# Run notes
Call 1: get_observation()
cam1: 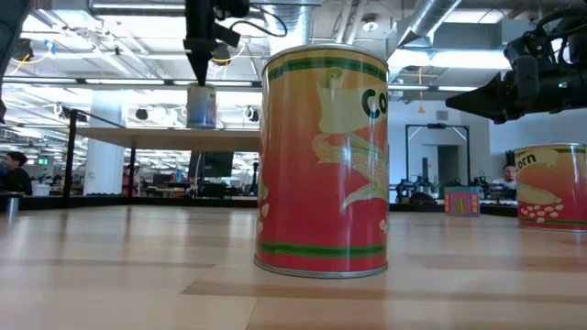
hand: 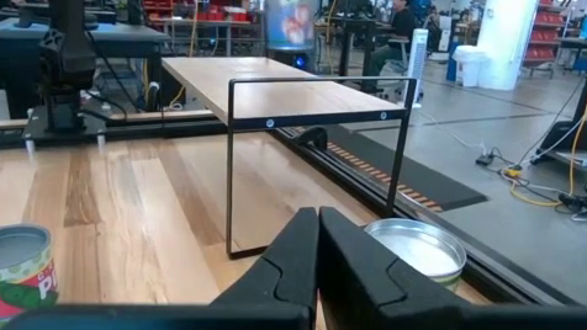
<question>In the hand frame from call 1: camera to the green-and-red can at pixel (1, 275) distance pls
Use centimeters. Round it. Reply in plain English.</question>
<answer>That's 27 centimetres.</answer>
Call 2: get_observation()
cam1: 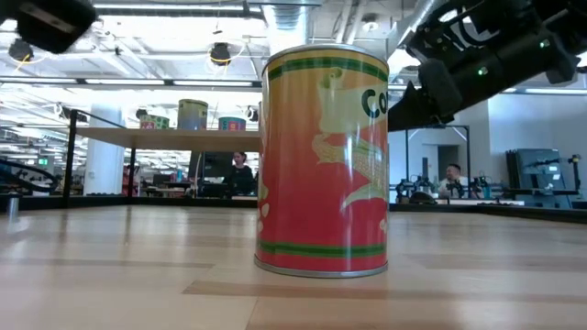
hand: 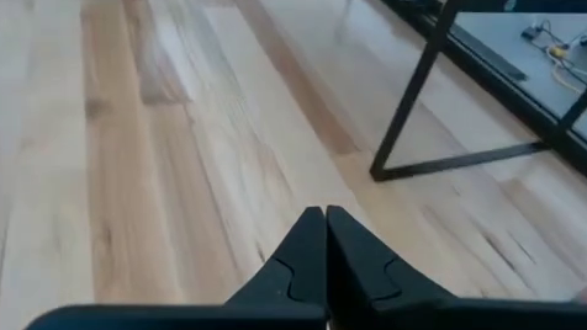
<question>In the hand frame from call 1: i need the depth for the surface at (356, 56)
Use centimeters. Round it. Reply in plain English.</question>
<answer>Around 394 centimetres.</answer>
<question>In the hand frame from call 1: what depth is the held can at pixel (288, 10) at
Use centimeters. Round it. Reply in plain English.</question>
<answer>Looks like 56 centimetres.</answer>
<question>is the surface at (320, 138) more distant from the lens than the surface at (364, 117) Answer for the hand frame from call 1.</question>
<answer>Yes.</answer>
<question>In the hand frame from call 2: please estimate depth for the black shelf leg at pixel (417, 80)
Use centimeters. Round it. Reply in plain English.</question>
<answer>I'd estimate 25 centimetres.</answer>
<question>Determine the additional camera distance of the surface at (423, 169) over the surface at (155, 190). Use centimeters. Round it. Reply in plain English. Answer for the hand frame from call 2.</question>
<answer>Roughly 7 centimetres farther from the camera.</answer>
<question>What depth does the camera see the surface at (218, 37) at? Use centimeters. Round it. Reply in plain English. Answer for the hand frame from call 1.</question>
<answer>Its depth is about 408 centimetres.</answer>
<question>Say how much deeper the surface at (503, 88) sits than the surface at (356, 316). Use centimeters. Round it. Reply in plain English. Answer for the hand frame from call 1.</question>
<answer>Around 434 centimetres deeper.</answer>
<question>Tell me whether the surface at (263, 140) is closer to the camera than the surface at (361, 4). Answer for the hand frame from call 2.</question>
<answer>Yes.</answer>
